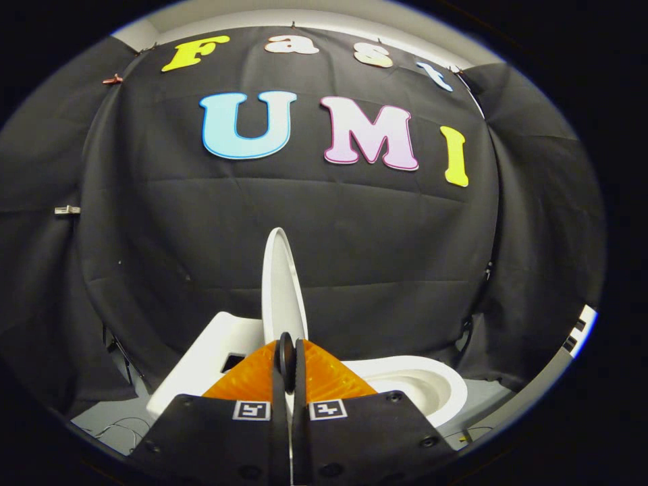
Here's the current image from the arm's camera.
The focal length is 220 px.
### Which is the closer of the two, the spot at <211, 333> or the white ceramic toilet bowl at <426, 384>?
The spot at <211, 333> is closest.

### Given the spot at <390, 352> and the spot at <336, 391>, return the one closer to the camera.
Going with the spot at <336, 391>.

### how far away is the spot at <452, 152> from the camera in this shot
76.9 centimetres or so.

### Determine whether the spot at <366, 310> is located at a distance greater than 100 centimetres from the camera. Answer yes or no.
No.

### Find the depth of the spot at <439, 248>.
I'd say 80.2 centimetres.

